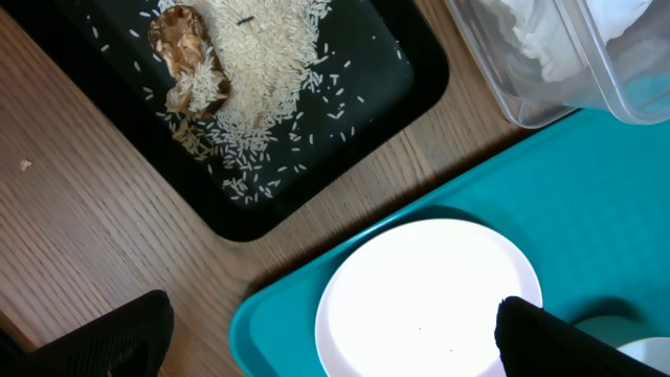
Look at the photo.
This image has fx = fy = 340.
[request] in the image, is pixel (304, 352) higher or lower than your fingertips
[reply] In the image, pixel (304, 352) appears lower than the fingertips.
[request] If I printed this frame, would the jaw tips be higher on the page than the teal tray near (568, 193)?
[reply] No.
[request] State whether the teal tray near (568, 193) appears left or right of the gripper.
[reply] Right for the teal tray near (568, 193).
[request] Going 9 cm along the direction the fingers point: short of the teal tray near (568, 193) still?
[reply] Yes.
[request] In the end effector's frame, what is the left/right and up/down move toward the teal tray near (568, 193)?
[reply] It's 19.1 cm right and 5.2 cm down in the gripper's frame.
